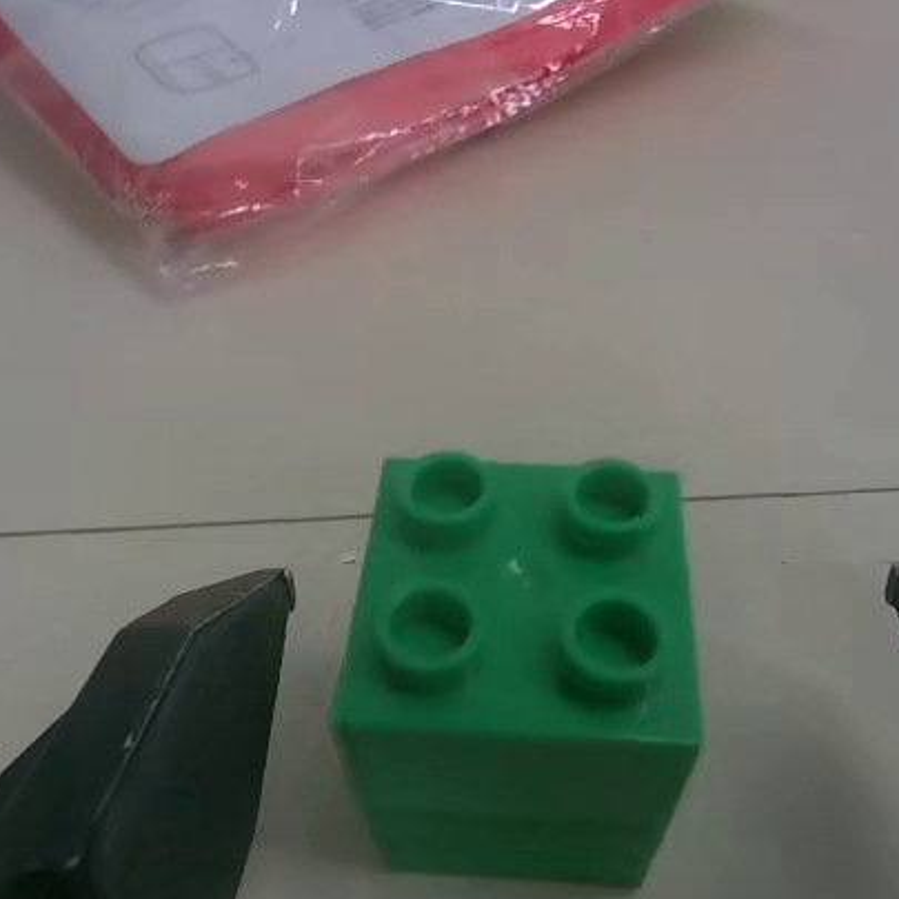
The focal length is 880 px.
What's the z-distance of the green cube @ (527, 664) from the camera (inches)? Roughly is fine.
Depth: 3 inches.
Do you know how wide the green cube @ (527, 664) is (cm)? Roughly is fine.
Close to 3 centimeters.
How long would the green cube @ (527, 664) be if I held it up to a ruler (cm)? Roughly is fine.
It's 5 centimeters long.
